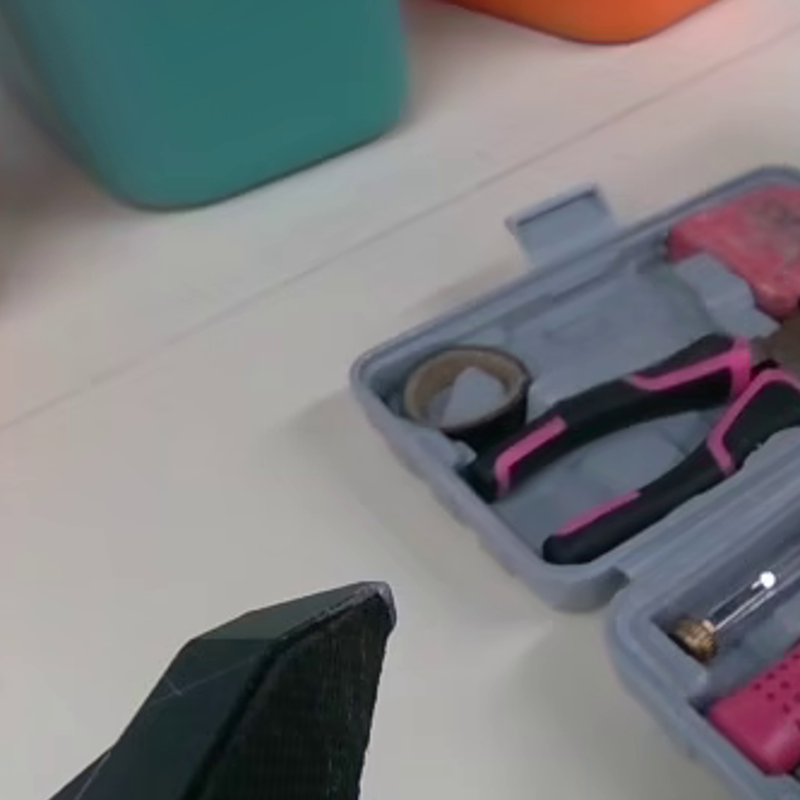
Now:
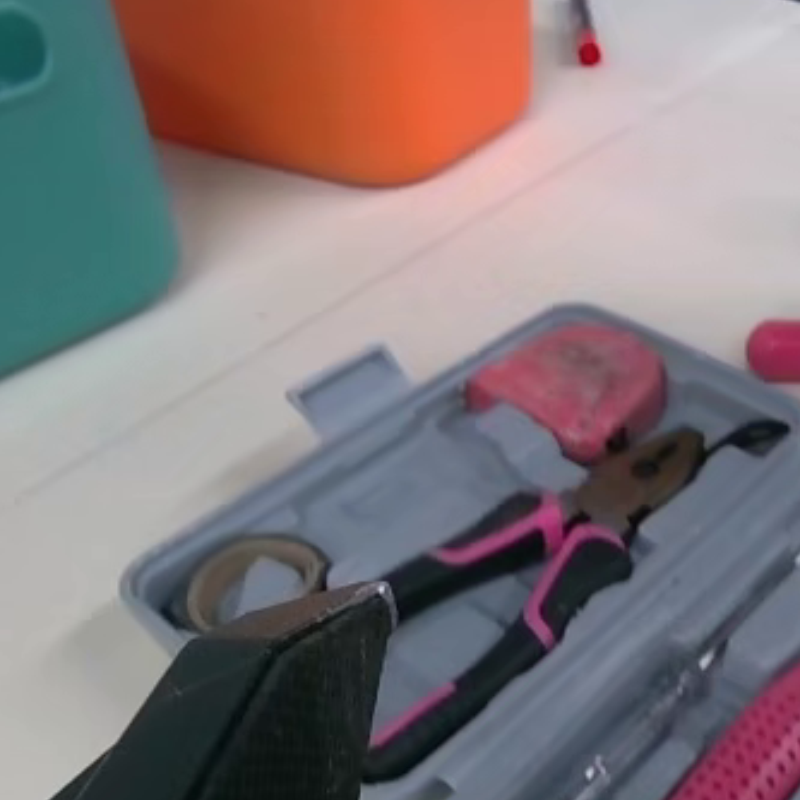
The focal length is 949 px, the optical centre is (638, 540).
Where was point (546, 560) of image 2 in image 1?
[730, 399]
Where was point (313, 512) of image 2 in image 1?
[519, 333]
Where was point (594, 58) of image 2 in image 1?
out of view
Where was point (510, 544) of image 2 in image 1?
[701, 378]
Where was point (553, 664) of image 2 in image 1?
[731, 487]
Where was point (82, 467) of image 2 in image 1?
[315, 275]
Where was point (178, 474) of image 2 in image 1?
[399, 289]
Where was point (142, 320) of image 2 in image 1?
[372, 150]
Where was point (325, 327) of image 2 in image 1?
[538, 171]
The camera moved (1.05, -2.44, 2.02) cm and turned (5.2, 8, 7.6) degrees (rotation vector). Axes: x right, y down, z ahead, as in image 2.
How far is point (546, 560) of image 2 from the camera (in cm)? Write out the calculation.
Match in image 1: (730, 399)
Lens distortion: small
Without the rotation = (730, 399) rotated by (-5.2, -8, -7.6) degrees = (584, 484)
Disparity in y = 484 − 560 = -76 px
Pixels from centre = 484 − 540 = -56 px
Depth = (focal length × move down − pixels from centre × move ahead) ÷ disparity = (949 × (-2.44) − (-56) × 2.02) ÷ (-76) = (-2315.56 − (-113.12)) ÷ (-76) = -2202.44 ÷ (-76) = 29.0 cm
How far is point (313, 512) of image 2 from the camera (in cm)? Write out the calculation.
Match in image 1: (519, 333)
Lens distortion: small
Without the rotation = (519, 333) rotated by (-5.2, -8, -7.6) degrees = (363, 443)
Disparity in y = 443 − 512 = -69 px
Pixels from centre = 443 − 540 = -97 px
Depth = (focal length × move down − pixels from centre × move ahead) ÷ disparity = (949 × (-2.44) − (-97) × 2.02) ÷ (-69) = (-2315.56 − (-195.94)) ÷ (-69) = -2119.62 ÷ (-69) = 30.7 cm
